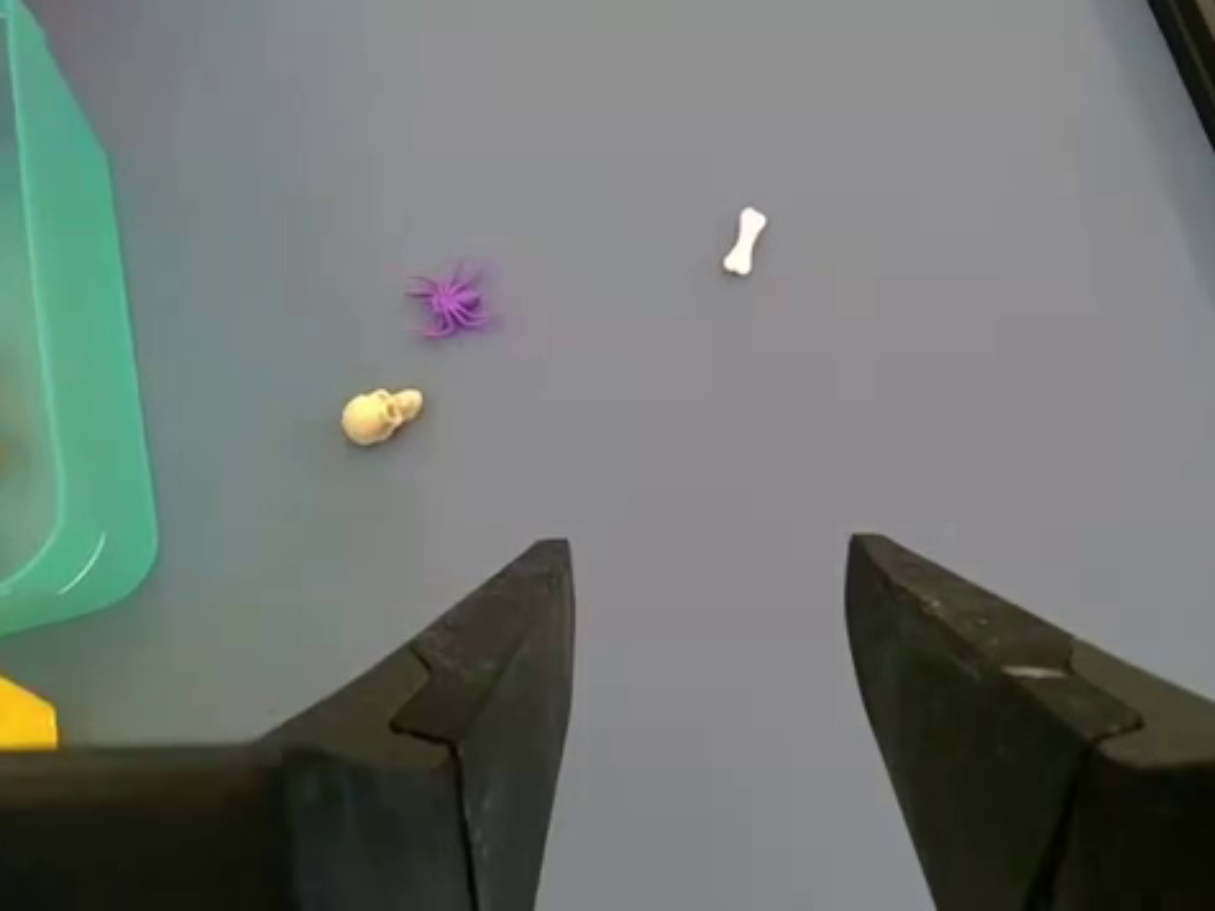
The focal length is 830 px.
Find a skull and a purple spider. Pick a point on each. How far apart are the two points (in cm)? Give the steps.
Skull: pixel (382, 410), depth ≈ 25.8 cm
Purple spider: pixel (451, 295), depth ≈ 28.0 cm
Gap in the image plane ≈ 4.3 cm
Depth gap = 28.0 − 25.8 = 2.2 cm
Total distance = √(gap in the image plane² + depth gap²) = √(4.3² + 2.2²) = 4.8 cm
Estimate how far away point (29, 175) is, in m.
0.22
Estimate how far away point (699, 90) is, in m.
0.32
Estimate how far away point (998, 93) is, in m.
0.33
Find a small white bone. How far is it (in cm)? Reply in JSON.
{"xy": [750, 221], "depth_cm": 29.5}
